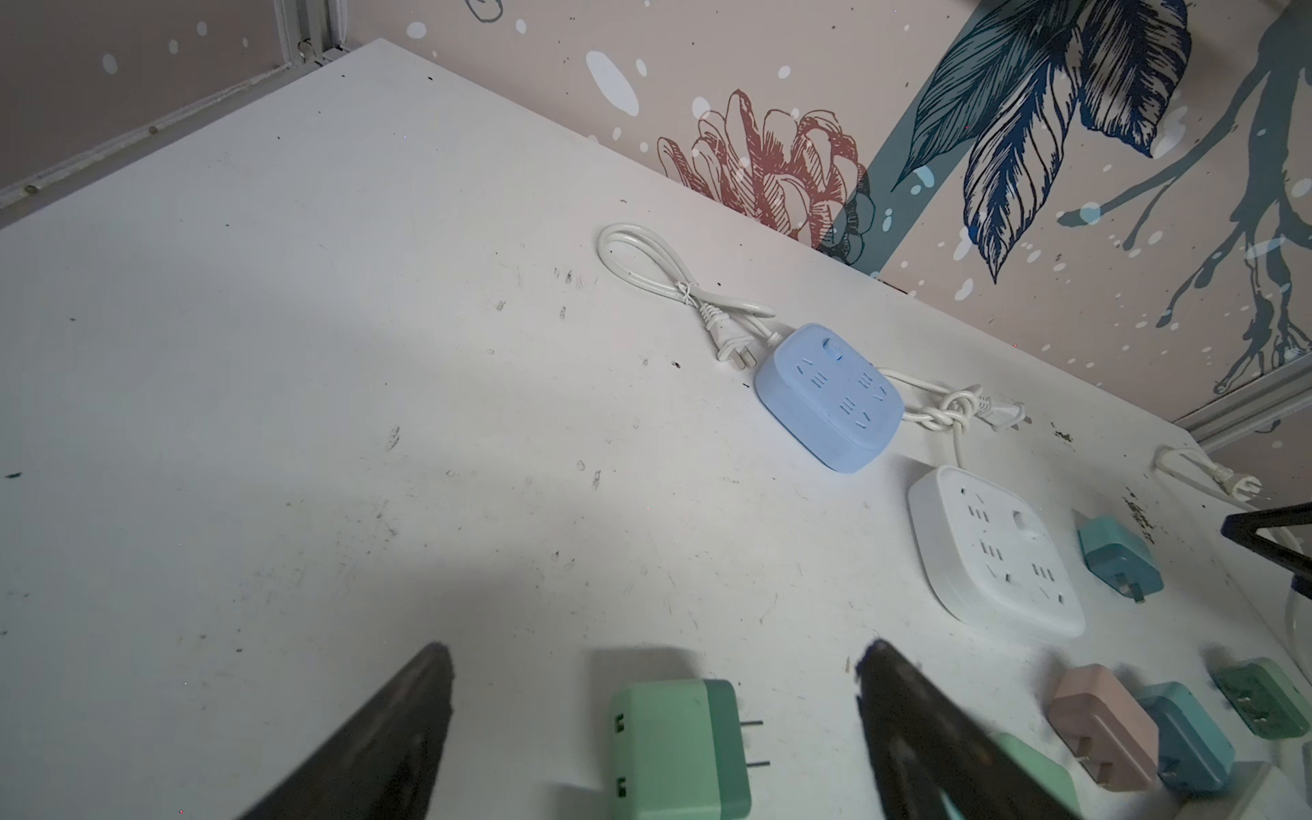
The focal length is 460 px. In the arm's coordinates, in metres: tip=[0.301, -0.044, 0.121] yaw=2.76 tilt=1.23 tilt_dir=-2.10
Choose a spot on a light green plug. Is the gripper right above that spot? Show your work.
Light green plug: at (674, 745)
Spot straight below the gripper: (535, 747)
Gap right in the image ≈ 0.044 m
Gap up in the image ≈ -0.001 m
Image right, in the arm's axes = (cos(yaw), sin(yaw)) = (cos(2.76), sin(2.76)) = (-0.928, 0.372)
Image up, in the arm's axes = (-sin(yaw), cos(yaw)) = (-0.372, -0.928)
Move = gap right × image right + gap up × image up = 0.044 × (-0.928, 0.372) + (-0.001) × (-0.372, -0.928) = (-0.040, 0.017) m
Target = tip + move = (0.301, -0.044) + (-0.040, 0.017) = (0.261, -0.027) m
Distance to move = √((-0.040)² + 0.017²) = 0.043 m
Lined up (within 0.02 m)? 0.043 ≥ 0.02, so no
